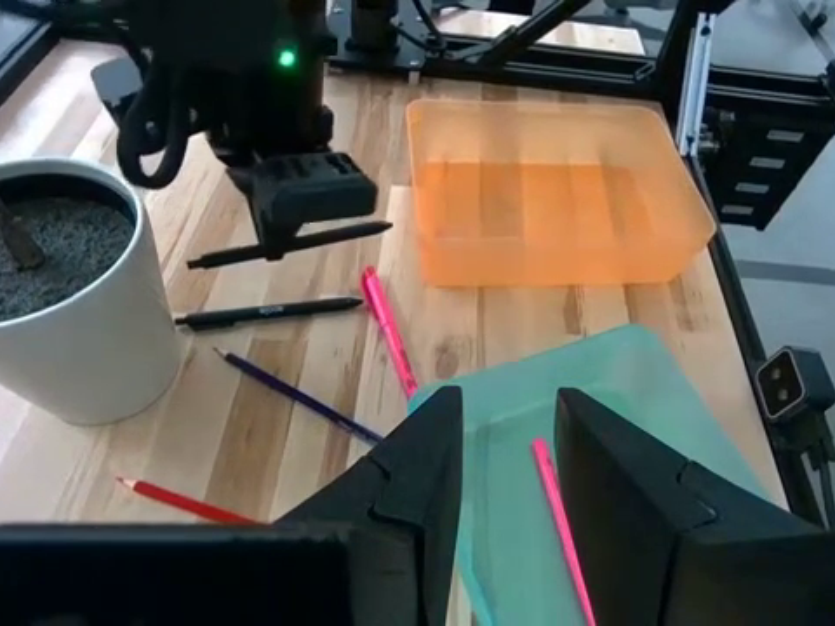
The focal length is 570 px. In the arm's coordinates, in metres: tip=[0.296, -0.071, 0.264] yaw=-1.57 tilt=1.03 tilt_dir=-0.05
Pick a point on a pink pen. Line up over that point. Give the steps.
Pink pen: pixel (371, 286)
Where the gripper would land: below the image
Offset right in the image ≈ -0.068 m
Offset up in the image ≈ 0.263 m
Image right, in the arm's axes = (cos(yaw), sin(yaw)) = (cos(-1.57), sin(-1.57)) = (0.001, -1.000)
Image up, in the arm's axes = (-sin(yaw), cos(yaw)) = (1.000, 0.001)
Move = offset right · image right + offset up · image up = -0.068 · (0.001, -1.000) + 0.263 · (1.000, 0.001) = (0.263, 0.068) m
New position = tip + move = (0.296, -0.071) + (0.263, 0.068) = (0.559, -0.003) m
Distance to move = √(0.263² + 0.068²) = 0.272 m
Already lined up (within 0.02 m)? 0.272 ≥ 0.02, so no
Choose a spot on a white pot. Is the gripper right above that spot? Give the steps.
White pot: pixel (86, 357)
Where the gripper would land: below the image
Offset right in the image ≈ -0.211 m
Offset up in the image ≈ 0.127 m
Image right, in the arm's axes = (cos(yaw), sin(yaw)) = (cos(-1.57), sin(-1.57)) = (0.001, -1.000)
Image up, in the arm's axes = (-sin(yaw), cos(yaw)) = (1.000, 0.001)
Move = offset right · image right + offset up · image up = -0.211 · (0.001, -1.000) + 0.127 · (1.000, 0.001) = (0.127, 0.211) m
New position = tip + move = (0.296, -0.071) + (0.127, 0.211) = (0.423, 0.140) m
Distance to move = √(0.127² + 0.211²) = 0.246 m
Lined up (within 0.02 m)? 0.246 ≥ 0.02, so no
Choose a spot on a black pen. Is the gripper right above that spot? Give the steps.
Black pen: pixel (206, 320)
Where the gripper would land: below the image
Offset right in the image ≈ -0.192 m
Offset up in the image ≈ 0.220 m
Image right, in the arm's axes = (cos(yaw), sin(yaw)) = (cos(-1.57), sin(-1.57)) = (0.001, -1.000)
Image up, in the arm's axes = (-sin(yaw), cos(yaw)) = (1.000, 0.001)
Move = offset right · image right + offset up · image up = -0.192 · (0.001, -1.000) + 0.220 · (1.000, 0.001) = (0.220, 0.192) m
New position = tip + move = (0.296, -0.071) + (0.220, 0.192) = (0.516, 0.121) m
Distance to move = √(0.220² + 0.192²) = 0.292 m
Lined up (within 0.02 m)? 0.292 ≥ 0.02, so no
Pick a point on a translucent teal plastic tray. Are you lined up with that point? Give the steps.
Translucent teal plastic tray: pixel (620, 366)
Where the gripper would land: below the image
Offset right in the image ≈ 0.129 m
Offset up in the image ≈ 0.187 m
Image right, in the arm's axes = (cos(yaw), sin(yaw)) = (cos(-1.57), sin(-1.57)) = (0.001, -1.000)
Image up, in the arm's axes = (-sin(yaw), cos(yaw)) = (1.000, 0.001)
Move = offset right · image right + offset up · image up = 0.129 · (0.001, -1.000) + 0.187 · (1.000, 0.001) = (0.187, -0.129) m
New position = tip + move = (0.296, -0.071) + (0.187, -0.129) = (0.483, -0.200) m
Distance to move = √(0.187² + (-0.129)²) = 0.227 m
Lined up (within 0.02 m)? 0.227 ≥ 0.02, so no
